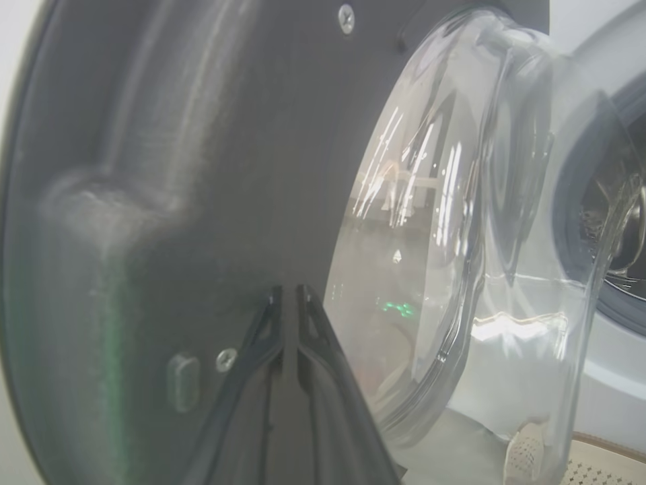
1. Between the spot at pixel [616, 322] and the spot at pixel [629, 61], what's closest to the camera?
the spot at pixel [629, 61]
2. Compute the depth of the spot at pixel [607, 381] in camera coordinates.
17.7 inches
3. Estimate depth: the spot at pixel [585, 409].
18.8 inches
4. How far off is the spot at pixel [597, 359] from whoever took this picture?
17.8 inches
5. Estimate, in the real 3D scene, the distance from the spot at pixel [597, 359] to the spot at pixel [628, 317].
2.7 inches
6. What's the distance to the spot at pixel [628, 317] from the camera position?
17.1 inches
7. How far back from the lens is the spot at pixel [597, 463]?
17.8 inches
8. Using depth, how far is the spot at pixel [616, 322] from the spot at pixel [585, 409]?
5.5 inches
